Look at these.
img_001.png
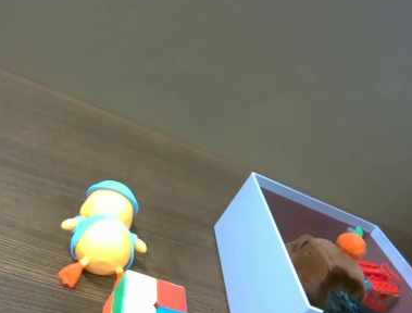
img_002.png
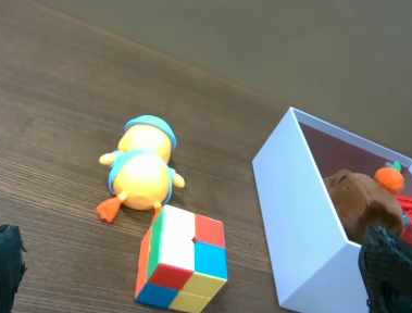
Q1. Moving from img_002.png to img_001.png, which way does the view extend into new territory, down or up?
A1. up

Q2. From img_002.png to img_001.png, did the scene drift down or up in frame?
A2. down

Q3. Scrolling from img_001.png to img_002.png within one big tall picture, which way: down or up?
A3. down

